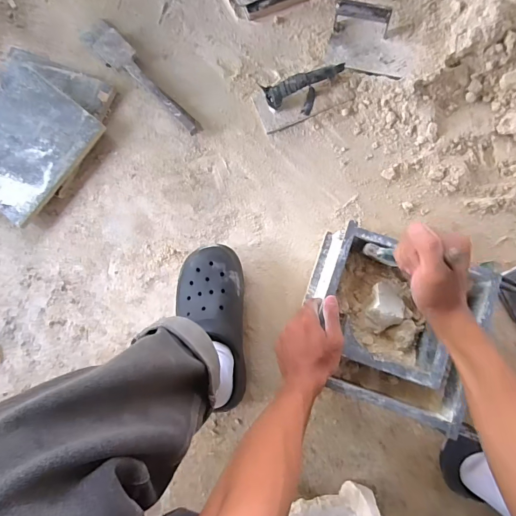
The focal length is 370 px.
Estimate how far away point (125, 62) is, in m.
0.708
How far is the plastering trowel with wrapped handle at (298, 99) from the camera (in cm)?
68.0
